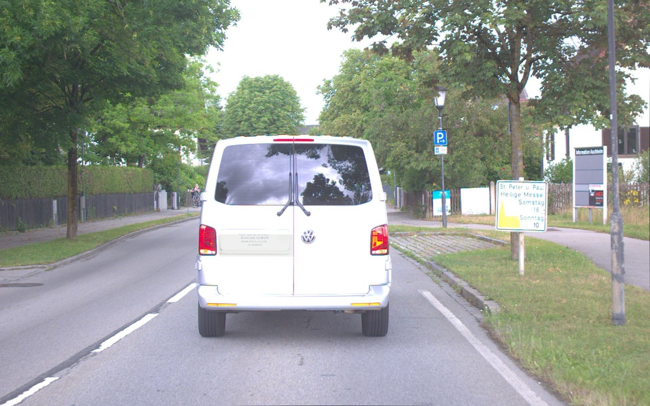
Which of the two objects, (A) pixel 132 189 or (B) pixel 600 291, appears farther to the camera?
(A) pixel 132 189

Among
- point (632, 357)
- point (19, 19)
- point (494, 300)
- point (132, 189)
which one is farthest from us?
point (132, 189)

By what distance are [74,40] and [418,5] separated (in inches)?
254

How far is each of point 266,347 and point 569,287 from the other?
6430 mm

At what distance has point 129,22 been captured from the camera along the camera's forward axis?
2525 cm

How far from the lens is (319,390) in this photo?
8621mm

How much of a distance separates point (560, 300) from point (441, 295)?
238cm

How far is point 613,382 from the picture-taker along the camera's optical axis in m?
8.35

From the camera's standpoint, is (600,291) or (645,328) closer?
(645,328)

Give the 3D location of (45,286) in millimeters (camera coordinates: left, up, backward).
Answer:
(4521, -1416, -18890)

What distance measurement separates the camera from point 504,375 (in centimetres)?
923

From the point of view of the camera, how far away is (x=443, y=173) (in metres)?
40.9

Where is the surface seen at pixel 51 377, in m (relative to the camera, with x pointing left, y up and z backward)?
(2.13, -1.39, -9.11)

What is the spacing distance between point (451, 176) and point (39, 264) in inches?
801

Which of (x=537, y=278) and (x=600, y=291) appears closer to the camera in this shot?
(x=600, y=291)

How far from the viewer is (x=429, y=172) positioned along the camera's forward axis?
4411 centimetres

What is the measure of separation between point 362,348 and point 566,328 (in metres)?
2.24

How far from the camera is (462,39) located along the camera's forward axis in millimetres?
18119

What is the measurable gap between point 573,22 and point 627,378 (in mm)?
10999

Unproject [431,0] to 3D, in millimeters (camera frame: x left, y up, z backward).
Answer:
(-1715, 3109, -18305)

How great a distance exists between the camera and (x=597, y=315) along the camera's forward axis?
12687 millimetres

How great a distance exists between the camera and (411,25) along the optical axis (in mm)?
19693

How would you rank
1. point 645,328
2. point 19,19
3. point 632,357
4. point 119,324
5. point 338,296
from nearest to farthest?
1. point 632,357
2. point 338,296
3. point 645,328
4. point 119,324
5. point 19,19
